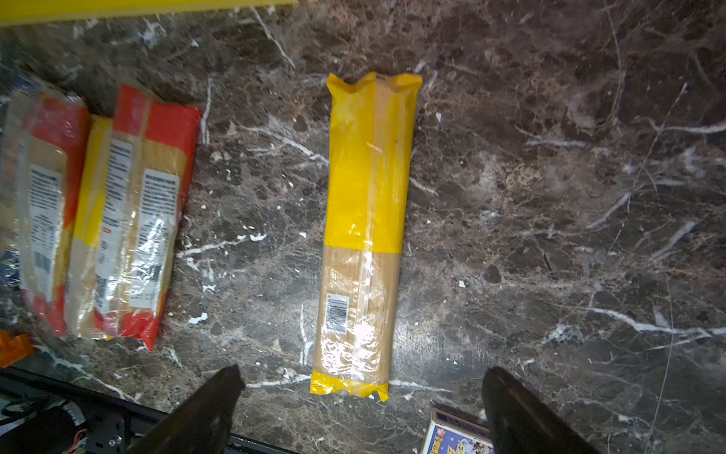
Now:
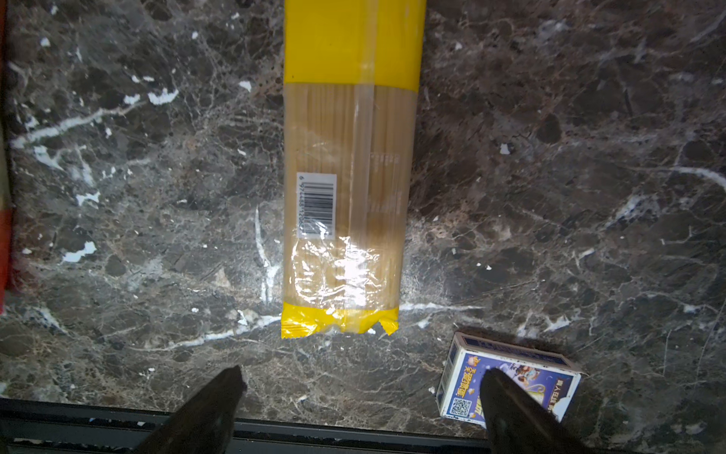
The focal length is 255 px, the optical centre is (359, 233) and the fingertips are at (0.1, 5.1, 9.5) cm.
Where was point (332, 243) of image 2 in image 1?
[344, 337]
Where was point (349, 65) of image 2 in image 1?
[359, 240]
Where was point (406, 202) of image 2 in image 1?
[393, 315]
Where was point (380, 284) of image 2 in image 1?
[374, 367]
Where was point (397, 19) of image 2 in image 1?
[386, 219]
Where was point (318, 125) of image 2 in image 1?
[340, 268]
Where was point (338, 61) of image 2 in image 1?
[353, 238]
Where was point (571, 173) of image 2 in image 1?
[510, 303]
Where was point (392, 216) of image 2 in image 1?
[382, 325]
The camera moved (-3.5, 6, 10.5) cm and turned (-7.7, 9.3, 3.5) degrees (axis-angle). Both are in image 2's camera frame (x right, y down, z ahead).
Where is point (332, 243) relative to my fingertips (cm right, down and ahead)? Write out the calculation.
Same point in image 1: (344, 337)
Lens distortion: small, but non-square pixels can throw off triangulation
Estimated depth ≈ 16.2 cm
Right of the camera = (x - centre x) * depth / focal length = (332 - 359) * 16.2 / 255 = -1.7 cm
Down from the camera = (y - centre y) * depth / focal length = (243 - 233) * 16.2 / 255 = 0.6 cm
From the fingertips = (right, down, depth) - fingertips = (-1.7, 0.6, 16.2) - (0.1, 5.1, 9.5) = (-1.8, -4.5, 6.7) cm
Is that point where the fingertips would close? no
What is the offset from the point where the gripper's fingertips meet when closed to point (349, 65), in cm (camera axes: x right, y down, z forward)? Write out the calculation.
Same point in image 1: (359, 240)
Lens distortion: small, but non-square pixels can throw off triangulation
Estimated depth ≈ 13.9 cm
Right of the camera ≈ -0.5 cm
Down from the camera ≈ -8.5 cm
From the fingertips = (right, down, depth) - fingertips = (-0.5, -8.5, 13.9) - (0.1, 5.1, 9.5) = (-0.6, -13.6, 4.4) cm
Is that point where the fingertips would close? no
